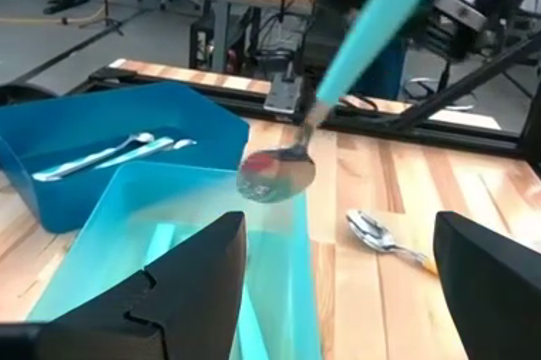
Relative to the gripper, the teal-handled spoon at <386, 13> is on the right.
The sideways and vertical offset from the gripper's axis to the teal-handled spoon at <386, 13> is 26 millimetres right and 44 millimetres up.
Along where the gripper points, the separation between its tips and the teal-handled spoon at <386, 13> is 101 millimetres.
